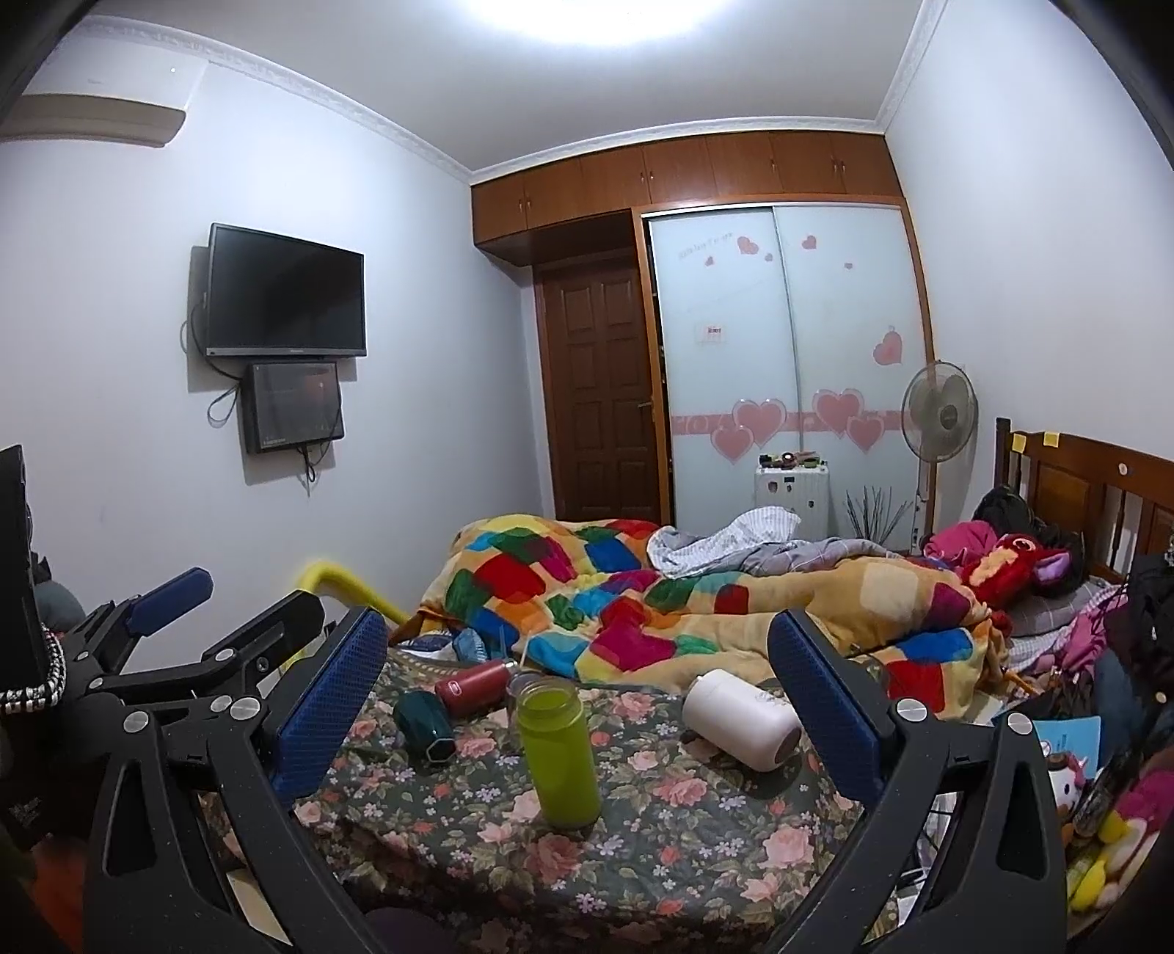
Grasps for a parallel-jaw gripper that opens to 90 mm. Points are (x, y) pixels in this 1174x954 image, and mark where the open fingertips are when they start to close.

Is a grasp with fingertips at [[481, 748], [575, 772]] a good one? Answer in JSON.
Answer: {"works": false, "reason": "misses"}

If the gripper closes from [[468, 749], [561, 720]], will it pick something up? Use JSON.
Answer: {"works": false, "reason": "finger_hits_object"}

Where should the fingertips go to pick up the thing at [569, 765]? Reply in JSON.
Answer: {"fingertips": [[508, 730], [596, 714]]}

